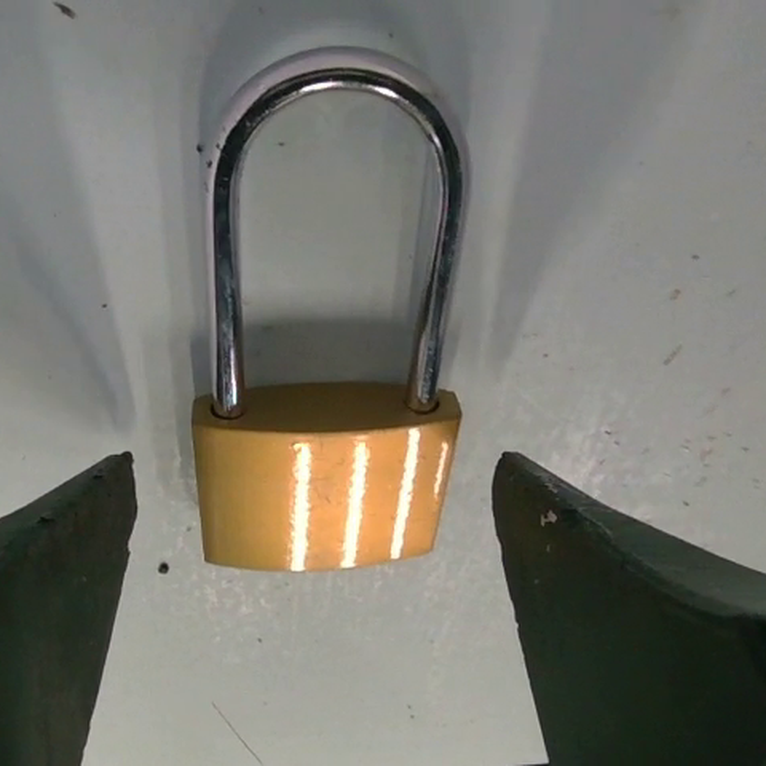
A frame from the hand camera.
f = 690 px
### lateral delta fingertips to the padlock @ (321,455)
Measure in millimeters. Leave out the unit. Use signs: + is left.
-2

